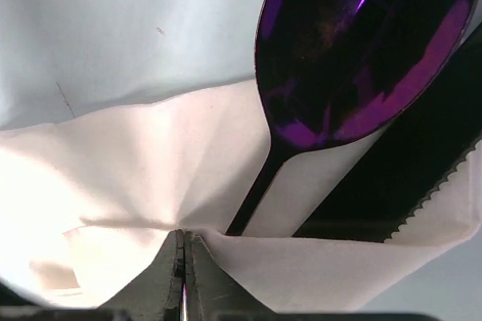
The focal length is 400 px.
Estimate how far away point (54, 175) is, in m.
0.177
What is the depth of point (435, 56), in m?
0.079
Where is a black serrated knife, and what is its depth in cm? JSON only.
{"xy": [430, 176], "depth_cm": 9.3}
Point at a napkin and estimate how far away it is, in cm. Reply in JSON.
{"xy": [132, 167], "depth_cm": 14.8}
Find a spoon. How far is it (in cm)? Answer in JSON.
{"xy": [363, 38], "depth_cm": 8.5}
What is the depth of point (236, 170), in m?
0.124
